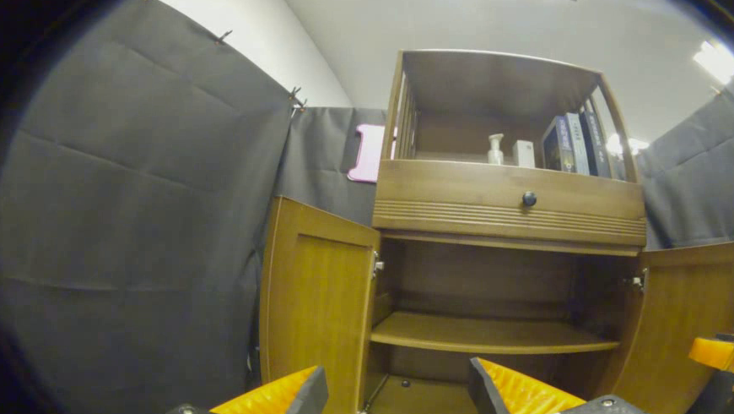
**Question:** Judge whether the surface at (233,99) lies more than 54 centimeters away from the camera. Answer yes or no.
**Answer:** Yes

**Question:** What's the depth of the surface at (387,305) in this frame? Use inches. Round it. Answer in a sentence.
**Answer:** The depth of the surface at (387,305) is 27 inches.

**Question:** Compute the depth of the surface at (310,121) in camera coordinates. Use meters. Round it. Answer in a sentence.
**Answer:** The surface at (310,121) sits 1.36 meters from the camera.

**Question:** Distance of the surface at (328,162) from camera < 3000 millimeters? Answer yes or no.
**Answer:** Yes

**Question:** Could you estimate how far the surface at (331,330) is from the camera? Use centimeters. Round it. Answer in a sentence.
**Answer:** The surface at (331,330) is at a depth of 36 centimeters.

